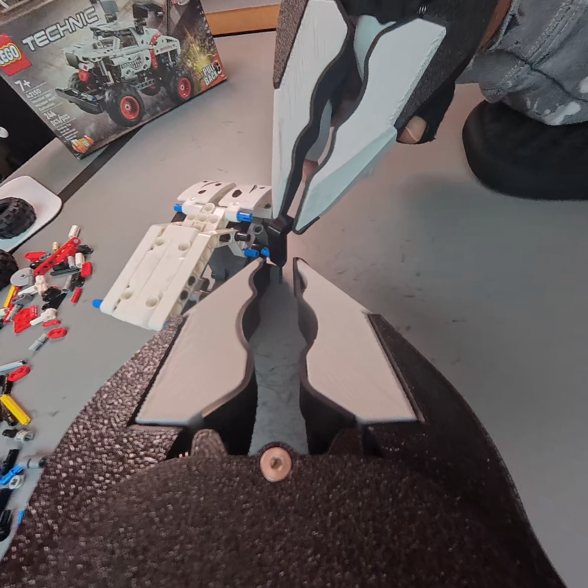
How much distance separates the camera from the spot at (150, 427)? Estimated at 6 centimetres.
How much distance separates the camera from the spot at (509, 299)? Estimated at 18 centimetres.
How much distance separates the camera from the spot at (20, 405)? Estimated at 21 centimetres.
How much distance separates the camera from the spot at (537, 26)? Estimated at 16 centimetres.
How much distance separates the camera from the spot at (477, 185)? Estimated at 23 centimetres.
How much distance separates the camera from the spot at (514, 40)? Estimated at 17 centimetres.
